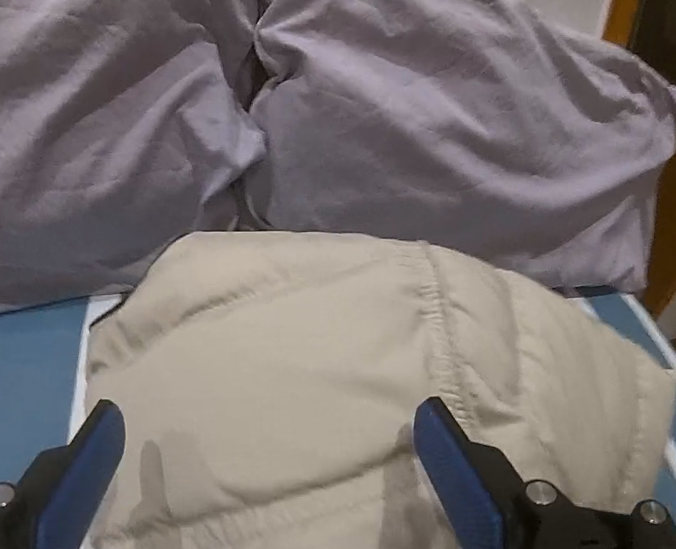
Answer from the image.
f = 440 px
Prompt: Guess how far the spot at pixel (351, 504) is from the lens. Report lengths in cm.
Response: about 10.5 cm

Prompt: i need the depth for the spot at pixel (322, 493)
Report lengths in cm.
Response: about 10.6 cm

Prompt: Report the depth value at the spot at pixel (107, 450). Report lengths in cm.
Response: about 9.2 cm

